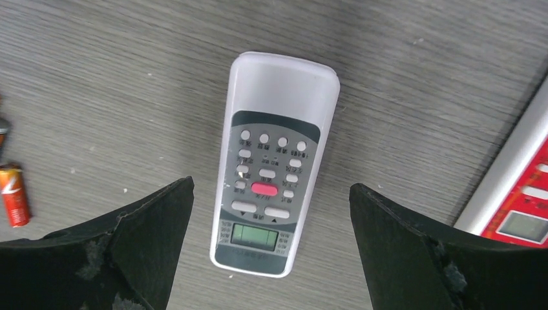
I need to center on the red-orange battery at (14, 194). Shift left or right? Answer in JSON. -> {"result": "left"}
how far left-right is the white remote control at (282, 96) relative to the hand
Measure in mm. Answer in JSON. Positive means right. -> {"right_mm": 6}
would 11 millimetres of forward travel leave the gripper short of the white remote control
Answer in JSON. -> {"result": true}
